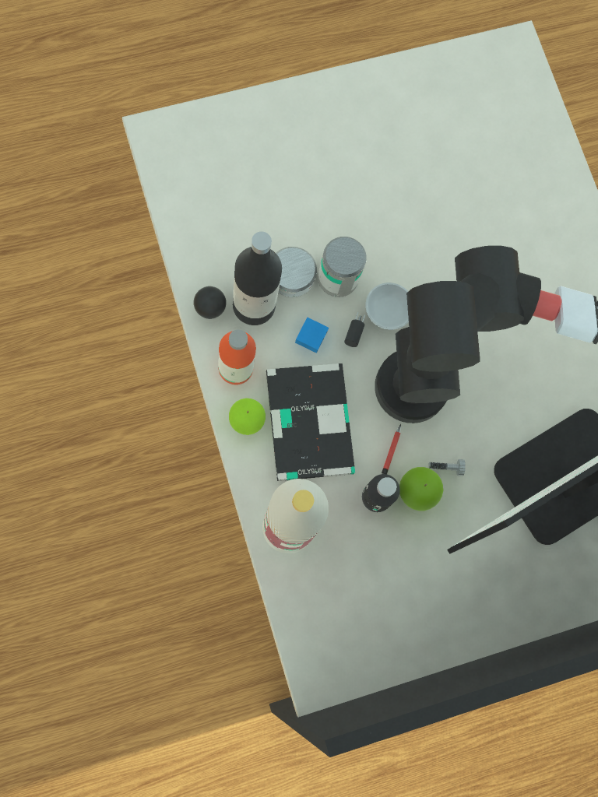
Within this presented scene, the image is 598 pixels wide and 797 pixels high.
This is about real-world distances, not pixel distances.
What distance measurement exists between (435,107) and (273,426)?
0.690m

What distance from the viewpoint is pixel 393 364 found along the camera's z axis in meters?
1.890

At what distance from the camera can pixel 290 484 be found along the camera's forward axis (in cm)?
161.0

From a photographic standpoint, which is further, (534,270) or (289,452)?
(534,270)

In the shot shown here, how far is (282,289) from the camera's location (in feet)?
6.270

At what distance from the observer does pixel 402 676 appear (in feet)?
5.906

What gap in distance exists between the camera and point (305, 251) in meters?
1.930

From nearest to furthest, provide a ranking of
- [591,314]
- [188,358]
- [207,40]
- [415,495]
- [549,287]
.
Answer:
[591,314], [415,495], [549,287], [188,358], [207,40]

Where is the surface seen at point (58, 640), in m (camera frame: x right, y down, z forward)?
(-0.549, 0.551, 2.489)

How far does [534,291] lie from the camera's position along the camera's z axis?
165.6 cm

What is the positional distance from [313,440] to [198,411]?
0.818 meters

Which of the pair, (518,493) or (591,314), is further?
(518,493)

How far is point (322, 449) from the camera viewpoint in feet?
6.123

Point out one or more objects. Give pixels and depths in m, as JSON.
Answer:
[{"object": "book", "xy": [310, 422], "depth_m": 1.876}, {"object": "can", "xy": [341, 266], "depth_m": 1.846}]

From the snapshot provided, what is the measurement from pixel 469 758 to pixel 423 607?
83.8 cm

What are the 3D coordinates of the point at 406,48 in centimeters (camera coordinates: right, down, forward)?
(28.6, -93.5, 292.0)

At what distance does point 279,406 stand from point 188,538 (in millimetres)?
790

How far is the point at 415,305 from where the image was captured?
155.2 centimetres
